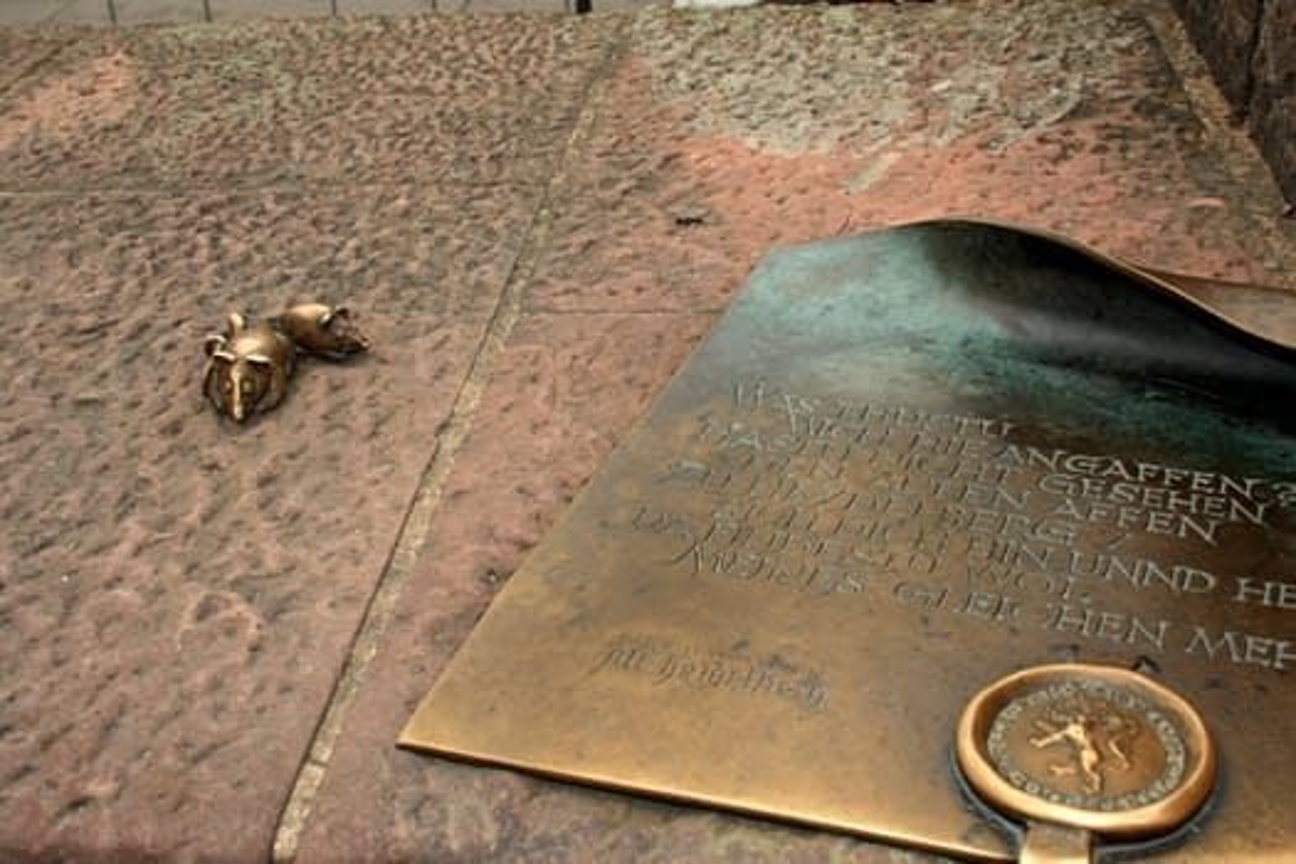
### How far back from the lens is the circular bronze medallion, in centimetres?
99.5 centimeters

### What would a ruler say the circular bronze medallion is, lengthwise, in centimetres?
11.0 centimeters

